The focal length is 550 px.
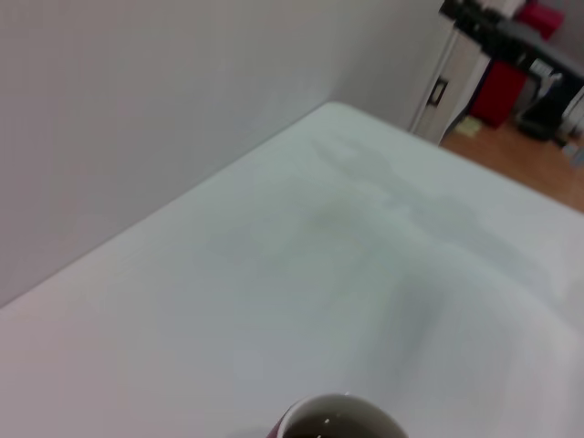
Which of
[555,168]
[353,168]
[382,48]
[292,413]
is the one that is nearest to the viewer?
[292,413]

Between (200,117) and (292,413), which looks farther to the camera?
(200,117)

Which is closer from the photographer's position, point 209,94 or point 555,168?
point 209,94

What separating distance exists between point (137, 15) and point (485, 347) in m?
0.394

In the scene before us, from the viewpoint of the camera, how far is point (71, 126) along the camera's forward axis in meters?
0.375

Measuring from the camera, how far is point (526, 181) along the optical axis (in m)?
2.633

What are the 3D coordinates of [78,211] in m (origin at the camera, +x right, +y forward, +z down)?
(-0.160, 0.430, -0.008)

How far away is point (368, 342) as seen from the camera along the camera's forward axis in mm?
469

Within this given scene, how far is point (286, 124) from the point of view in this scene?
2.363 feet

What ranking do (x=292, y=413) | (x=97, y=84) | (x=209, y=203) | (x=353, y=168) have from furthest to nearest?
(x=353, y=168)
(x=209, y=203)
(x=97, y=84)
(x=292, y=413)

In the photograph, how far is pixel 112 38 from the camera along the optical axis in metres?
0.366

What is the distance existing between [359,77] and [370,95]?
0.114 meters

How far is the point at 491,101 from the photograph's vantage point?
2.899 metres

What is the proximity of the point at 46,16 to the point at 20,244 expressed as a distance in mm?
162

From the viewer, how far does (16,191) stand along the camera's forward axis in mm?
362

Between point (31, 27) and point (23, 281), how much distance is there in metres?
0.194

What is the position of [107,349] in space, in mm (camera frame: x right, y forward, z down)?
(-128, 402, 93)

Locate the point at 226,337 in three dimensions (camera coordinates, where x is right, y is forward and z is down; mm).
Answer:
(-46, 437, 91)

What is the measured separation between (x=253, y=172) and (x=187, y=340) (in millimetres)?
257

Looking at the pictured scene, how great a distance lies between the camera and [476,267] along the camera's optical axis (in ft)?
1.942

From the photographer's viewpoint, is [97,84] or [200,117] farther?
[200,117]

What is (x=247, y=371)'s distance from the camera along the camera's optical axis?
1.367ft

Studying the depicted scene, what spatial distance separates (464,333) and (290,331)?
0.165 m
